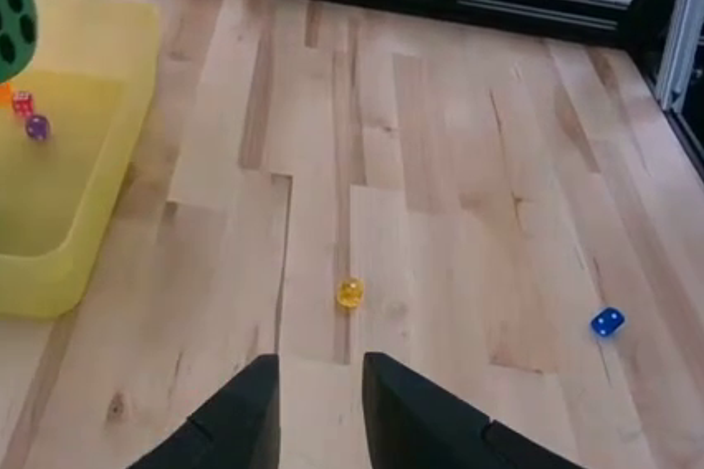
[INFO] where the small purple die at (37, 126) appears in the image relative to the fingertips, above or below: Above.
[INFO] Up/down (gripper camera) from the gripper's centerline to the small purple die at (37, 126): Up.
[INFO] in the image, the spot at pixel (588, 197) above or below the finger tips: Above.
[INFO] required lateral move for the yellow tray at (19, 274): Left.
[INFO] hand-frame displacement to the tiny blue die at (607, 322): 8 in right, then 3 in down, then 9 in forward.
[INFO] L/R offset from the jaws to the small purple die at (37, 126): 7 in left.
